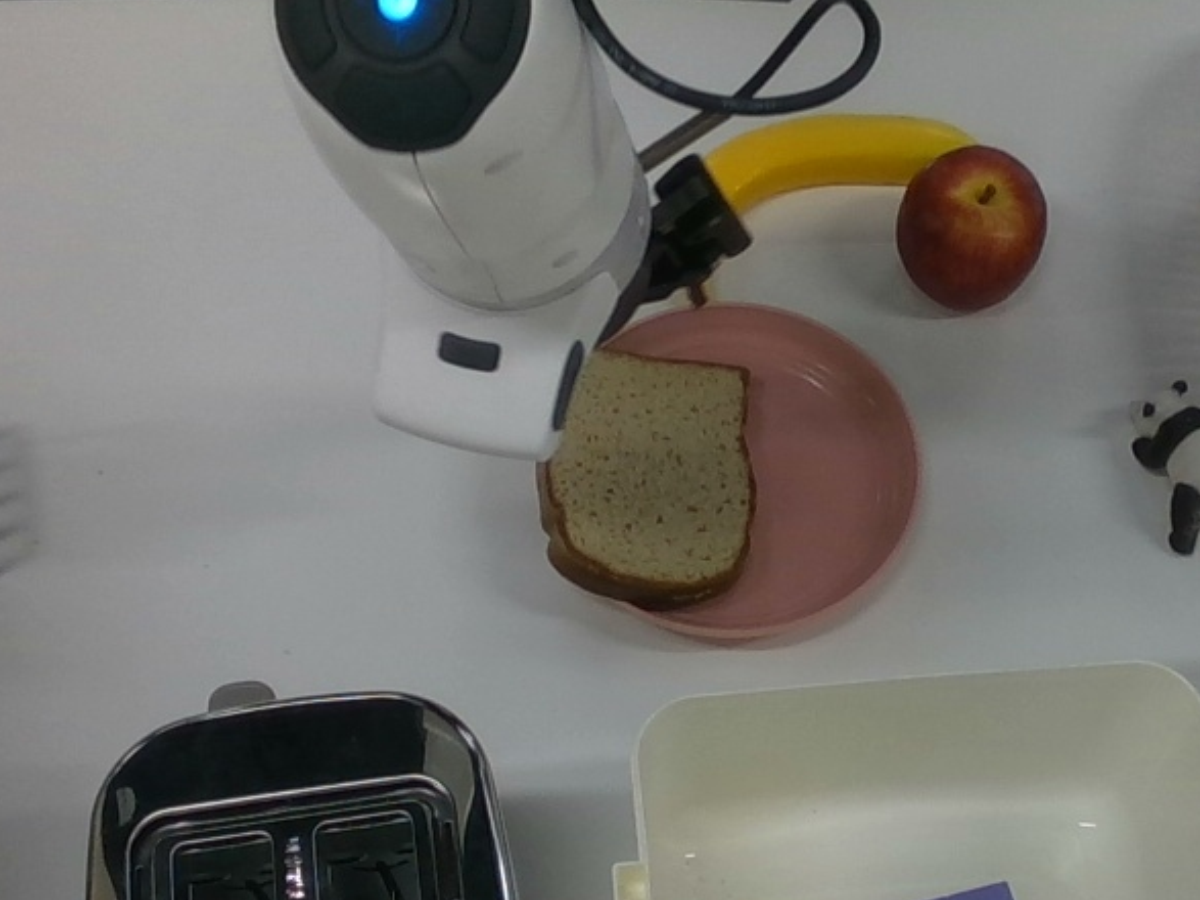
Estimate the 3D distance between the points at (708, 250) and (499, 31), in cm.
29.7
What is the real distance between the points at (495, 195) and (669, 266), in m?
0.24
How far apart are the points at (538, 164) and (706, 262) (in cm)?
26.3
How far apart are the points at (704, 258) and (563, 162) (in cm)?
25.3
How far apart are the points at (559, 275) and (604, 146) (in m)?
0.06
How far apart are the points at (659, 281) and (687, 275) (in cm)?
2.5
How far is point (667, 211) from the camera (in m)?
0.72
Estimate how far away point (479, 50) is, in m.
0.48
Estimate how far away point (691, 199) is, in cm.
71.9
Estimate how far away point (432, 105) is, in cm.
48.1
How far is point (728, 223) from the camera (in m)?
0.74
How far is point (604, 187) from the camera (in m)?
0.58
